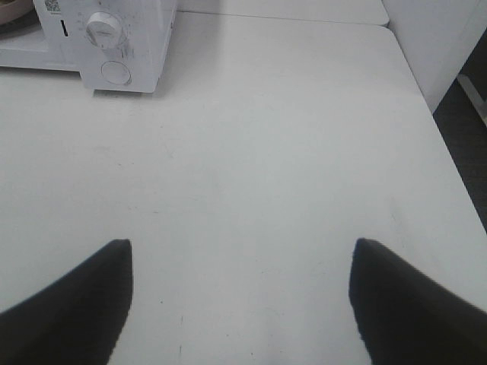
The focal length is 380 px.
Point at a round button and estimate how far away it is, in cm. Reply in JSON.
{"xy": [116, 72], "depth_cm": 48.2}
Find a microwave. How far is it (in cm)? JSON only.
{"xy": [110, 41], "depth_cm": 43.0}
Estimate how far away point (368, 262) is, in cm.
10.8
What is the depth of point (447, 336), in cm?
7.2
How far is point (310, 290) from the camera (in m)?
0.366
